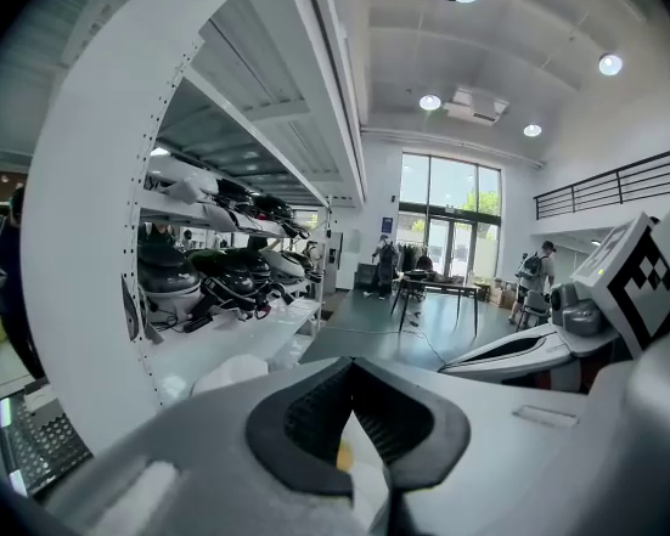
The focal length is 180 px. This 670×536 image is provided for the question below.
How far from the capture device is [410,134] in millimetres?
4192

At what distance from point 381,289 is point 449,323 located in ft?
5.909

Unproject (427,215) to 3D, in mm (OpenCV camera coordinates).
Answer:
(2679, -1546, 4882)

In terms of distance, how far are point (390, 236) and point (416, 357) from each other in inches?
146.72

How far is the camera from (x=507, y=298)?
3.625 meters

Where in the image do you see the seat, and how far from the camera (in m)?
(230,378), 0.624 m

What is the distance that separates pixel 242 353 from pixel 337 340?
48.14 inches

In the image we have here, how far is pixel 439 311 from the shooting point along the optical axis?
3300 millimetres

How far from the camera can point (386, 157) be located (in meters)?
4.725

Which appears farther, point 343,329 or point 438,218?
point 438,218

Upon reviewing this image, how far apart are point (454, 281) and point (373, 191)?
347.8 centimetres

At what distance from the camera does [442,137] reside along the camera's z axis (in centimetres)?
393.5

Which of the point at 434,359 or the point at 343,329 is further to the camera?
the point at 343,329

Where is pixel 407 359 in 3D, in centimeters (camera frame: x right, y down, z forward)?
(75.1, 95.7, 170.9)

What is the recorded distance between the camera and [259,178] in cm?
135.6

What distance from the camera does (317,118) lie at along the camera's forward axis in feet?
4.981

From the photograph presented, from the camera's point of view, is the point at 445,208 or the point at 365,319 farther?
the point at 445,208

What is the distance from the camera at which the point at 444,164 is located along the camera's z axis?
4646 mm
